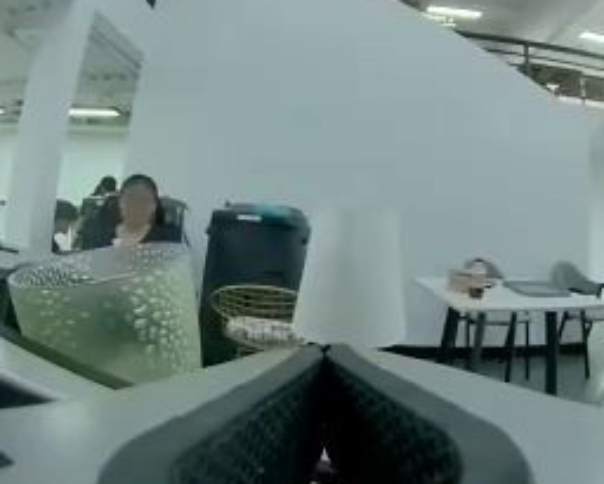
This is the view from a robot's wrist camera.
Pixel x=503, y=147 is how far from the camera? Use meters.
Pixel x=503, y=147 sits about 2.529 meters away.

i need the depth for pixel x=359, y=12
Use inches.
98.9 inches or so.

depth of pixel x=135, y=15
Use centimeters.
That's 243.8 centimeters.

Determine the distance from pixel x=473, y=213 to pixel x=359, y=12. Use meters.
The distance is about 1.872 meters.

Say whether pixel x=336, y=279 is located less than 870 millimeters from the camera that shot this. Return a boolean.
True

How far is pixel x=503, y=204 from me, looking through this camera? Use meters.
2.563 meters or so.

